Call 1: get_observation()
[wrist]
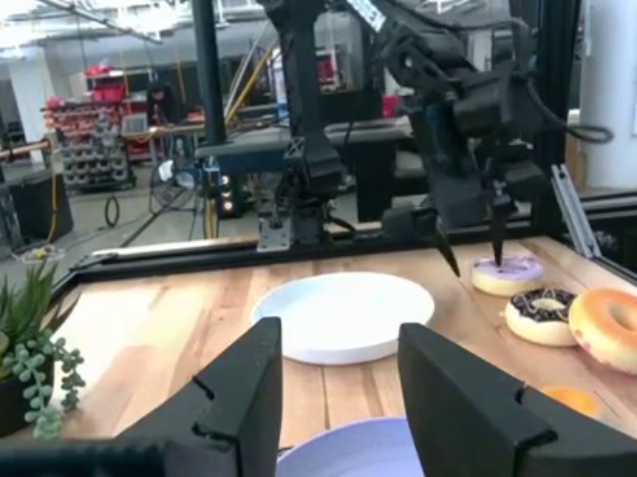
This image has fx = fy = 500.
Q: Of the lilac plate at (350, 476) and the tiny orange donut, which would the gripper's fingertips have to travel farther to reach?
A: the tiny orange donut
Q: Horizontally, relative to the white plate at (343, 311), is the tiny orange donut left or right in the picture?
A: right
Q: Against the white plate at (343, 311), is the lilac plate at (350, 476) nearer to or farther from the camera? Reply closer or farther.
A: closer
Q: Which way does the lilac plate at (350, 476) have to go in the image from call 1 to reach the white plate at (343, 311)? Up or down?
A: up
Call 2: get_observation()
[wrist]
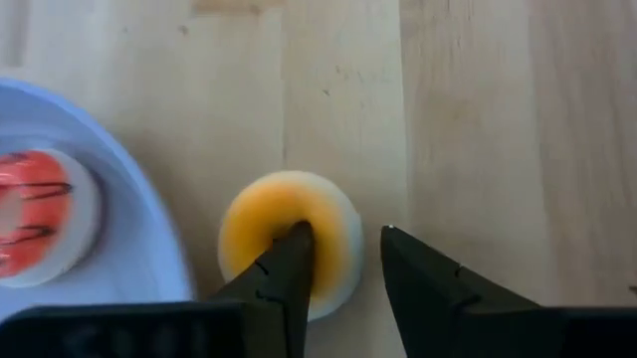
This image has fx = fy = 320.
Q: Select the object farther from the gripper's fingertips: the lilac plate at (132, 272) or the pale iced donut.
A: the pale iced donut
